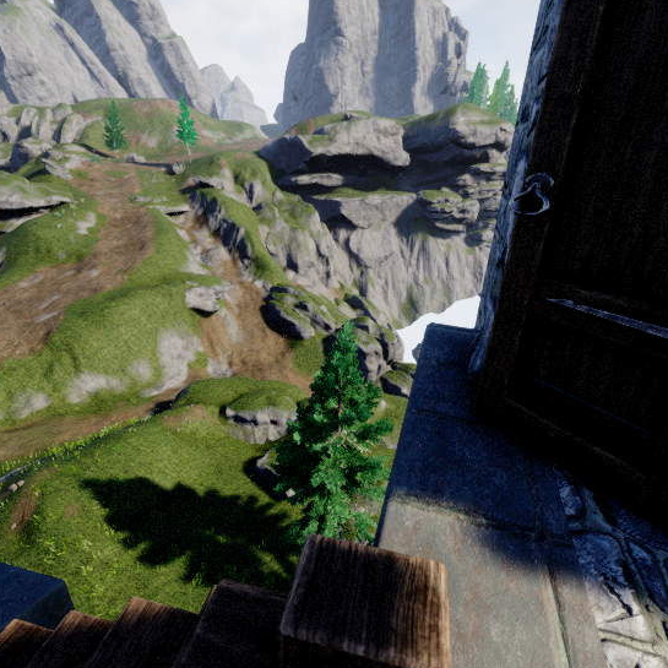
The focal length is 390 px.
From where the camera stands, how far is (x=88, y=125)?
249 feet

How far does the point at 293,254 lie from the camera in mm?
61450

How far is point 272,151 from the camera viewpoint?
7247cm

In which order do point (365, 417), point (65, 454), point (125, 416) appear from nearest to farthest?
point (365, 417) → point (65, 454) → point (125, 416)

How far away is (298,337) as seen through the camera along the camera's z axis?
42908mm

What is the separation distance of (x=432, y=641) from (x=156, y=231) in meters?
53.1

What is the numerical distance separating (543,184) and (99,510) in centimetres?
2370

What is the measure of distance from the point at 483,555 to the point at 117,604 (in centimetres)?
2096

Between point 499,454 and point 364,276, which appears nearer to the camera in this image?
point 499,454

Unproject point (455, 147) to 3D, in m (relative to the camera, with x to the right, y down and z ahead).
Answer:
(22.46, -34.58, 70.95)

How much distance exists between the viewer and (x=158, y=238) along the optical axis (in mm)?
45900

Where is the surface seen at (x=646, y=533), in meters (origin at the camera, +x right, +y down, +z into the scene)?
(1.05, 0.67, 1.33)

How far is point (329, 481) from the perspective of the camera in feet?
48.6

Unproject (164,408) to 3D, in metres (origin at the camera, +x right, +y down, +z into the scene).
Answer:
(-13.48, 5.89, 31.70)

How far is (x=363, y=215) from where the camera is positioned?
2826 inches

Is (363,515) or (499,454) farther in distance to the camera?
(363,515)

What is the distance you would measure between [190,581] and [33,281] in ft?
115

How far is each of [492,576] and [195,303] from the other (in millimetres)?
40058

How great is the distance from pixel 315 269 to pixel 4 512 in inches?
1945

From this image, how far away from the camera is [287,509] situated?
22531 millimetres

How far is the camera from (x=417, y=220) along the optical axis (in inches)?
2993

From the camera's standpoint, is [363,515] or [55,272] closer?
[363,515]

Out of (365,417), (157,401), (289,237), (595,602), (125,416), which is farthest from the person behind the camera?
(289,237)
